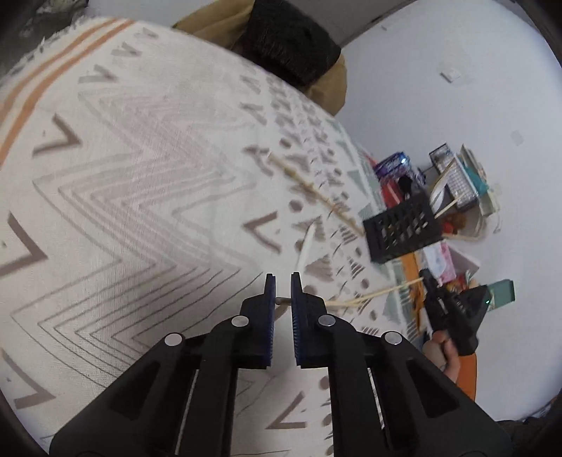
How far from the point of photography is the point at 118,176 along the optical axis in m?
0.116

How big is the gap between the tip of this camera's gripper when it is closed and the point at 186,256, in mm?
64

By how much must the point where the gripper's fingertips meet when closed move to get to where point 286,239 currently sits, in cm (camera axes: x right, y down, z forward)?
(0.6, -2.1, 7.7)

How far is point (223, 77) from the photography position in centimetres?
24.8

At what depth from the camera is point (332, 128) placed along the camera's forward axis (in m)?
0.457

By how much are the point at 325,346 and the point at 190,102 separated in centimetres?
23.6

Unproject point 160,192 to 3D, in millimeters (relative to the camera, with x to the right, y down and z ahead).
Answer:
(-86, -24, 136)

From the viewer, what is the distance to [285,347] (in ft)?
0.508

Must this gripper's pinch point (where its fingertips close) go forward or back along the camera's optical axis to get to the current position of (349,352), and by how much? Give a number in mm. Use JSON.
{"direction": "back", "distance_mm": 69}

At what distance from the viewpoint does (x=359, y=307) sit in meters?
0.248

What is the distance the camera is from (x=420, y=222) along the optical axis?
0.892 feet

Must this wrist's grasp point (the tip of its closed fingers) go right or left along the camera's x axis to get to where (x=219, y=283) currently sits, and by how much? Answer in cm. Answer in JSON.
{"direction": "left", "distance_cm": 4.3}

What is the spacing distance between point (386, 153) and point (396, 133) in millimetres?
130

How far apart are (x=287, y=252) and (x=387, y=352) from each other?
147mm

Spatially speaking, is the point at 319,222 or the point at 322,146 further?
the point at 322,146

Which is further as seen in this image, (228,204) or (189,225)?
(228,204)

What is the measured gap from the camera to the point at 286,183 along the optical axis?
0.240m

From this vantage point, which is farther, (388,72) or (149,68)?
(388,72)

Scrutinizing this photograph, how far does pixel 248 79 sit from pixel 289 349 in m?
0.373

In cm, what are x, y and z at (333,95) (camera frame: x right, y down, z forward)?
(15.0, -37.2, 52.8)

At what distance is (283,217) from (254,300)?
0.126m

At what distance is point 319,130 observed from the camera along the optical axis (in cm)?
38.9

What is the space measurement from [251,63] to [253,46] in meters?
0.080

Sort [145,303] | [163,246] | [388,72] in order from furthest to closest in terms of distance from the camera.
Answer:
[388,72] → [163,246] → [145,303]

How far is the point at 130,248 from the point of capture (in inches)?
4.30

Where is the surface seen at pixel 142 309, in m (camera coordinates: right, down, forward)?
(-0.081, 0.049, 0.100)

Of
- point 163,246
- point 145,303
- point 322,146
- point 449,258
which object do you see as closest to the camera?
point 145,303
